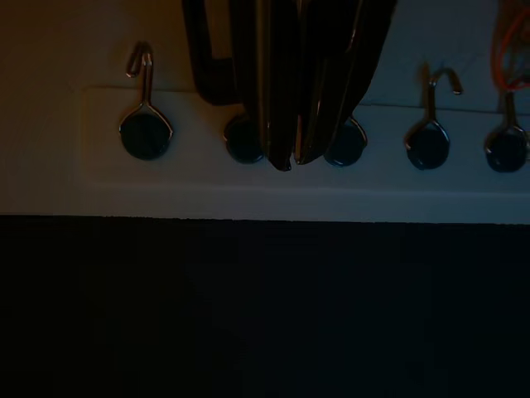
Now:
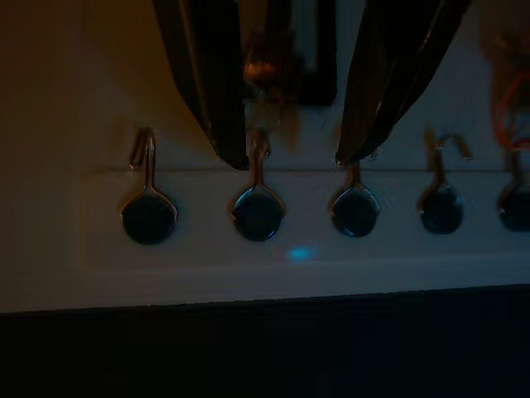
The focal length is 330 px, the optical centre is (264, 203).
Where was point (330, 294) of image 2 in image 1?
[313, 219]
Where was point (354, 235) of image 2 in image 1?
[342, 164]
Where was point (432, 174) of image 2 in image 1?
[423, 110]
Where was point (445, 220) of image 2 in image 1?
[430, 156]
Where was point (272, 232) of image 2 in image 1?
[260, 156]
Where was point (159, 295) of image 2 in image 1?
[154, 208]
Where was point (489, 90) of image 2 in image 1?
[492, 26]
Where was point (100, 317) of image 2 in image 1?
[100, 224]
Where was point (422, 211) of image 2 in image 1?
[409, 146]
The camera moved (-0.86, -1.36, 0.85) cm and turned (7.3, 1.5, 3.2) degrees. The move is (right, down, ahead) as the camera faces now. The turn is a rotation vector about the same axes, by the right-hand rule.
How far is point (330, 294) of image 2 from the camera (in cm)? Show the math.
Match in image 1: (313, 219)
Lens distortion: small
Corrected for the turn = (313, 219) rotated by (-7.3, -1.5, -3.2) degrees = (307, 259)
Parallax in y = 259 - 294 = -35 px
Pixels from centre = 259 - 203 = 56 px
Depth = (focal length * move down - pixels from centre * move ahead) / parallax = (330 * (-1.36) - 56 * 0.85) / (-35) = (-448.8 - 47.6) / (-35) = -496.4 / (-35) = 14.2 cm
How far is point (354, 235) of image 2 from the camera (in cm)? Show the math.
Match in image 1: (342, 164)
Lens distortion: small
Corrected for the turn = (342, 164) rotated by (-7.3, -1.5, -3.2) degrees = (331, 202)
Parallax in y = 202 - 235 = -33 px
Pixels from centre = 202 - 203 = -1 px
Depth = (focal length * move down - pixels from centre * move ahead) / parallax = (330 * (-1.36) - (-1) * 0.85) / (-33) = (-448.8 - (-0.85)) / (-33) = -447.95 / (-33) = 13.6 cm
